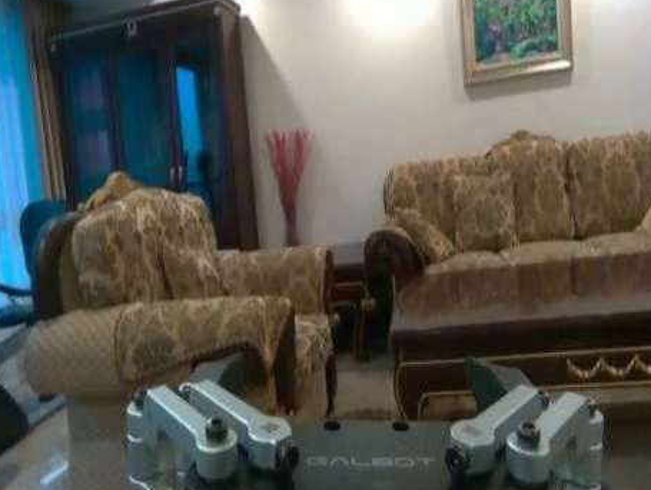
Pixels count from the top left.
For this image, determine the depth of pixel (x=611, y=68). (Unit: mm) 3353 mm or so.
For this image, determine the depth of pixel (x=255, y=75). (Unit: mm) 3922 mm or so.
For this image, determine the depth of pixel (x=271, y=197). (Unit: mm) 3986 mm or so.
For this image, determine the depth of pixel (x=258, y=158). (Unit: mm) 3976 mm or so.
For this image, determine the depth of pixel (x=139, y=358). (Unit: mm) 1600 mm or so.
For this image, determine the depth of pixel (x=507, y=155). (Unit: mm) 3333 mm or so.
